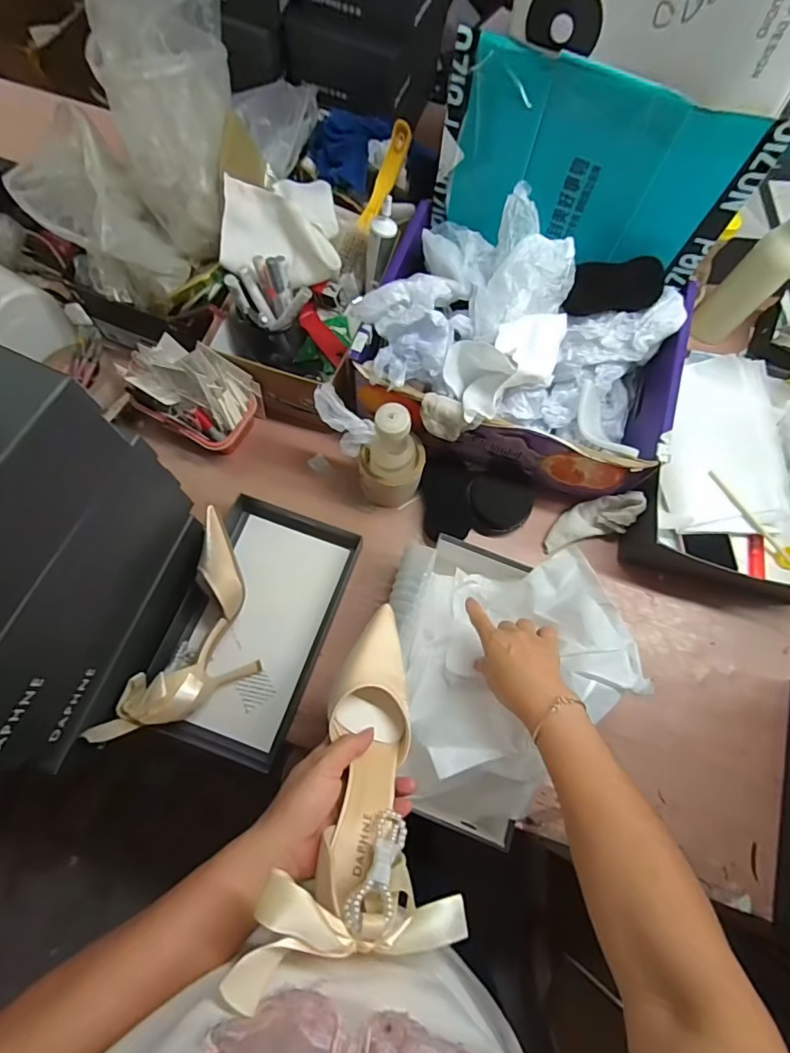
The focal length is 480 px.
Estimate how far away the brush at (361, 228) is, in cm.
70.5
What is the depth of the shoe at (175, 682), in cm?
58.6
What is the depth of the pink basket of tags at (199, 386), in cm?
67.1
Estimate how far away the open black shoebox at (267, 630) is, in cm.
62.6
